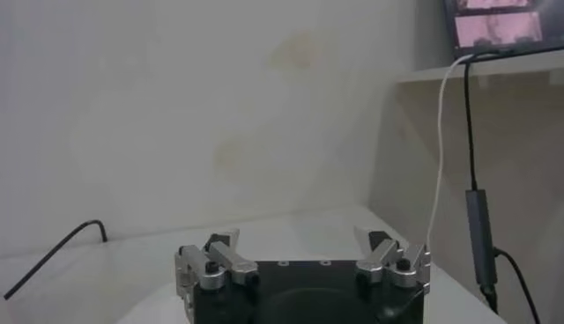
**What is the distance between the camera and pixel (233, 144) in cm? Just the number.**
57.2

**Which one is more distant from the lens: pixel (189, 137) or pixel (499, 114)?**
pixel (499, 114)

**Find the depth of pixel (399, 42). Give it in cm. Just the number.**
59.4

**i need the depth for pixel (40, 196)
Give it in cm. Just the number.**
53.2

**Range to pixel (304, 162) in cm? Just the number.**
60.5

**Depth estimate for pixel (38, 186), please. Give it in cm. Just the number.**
52.9

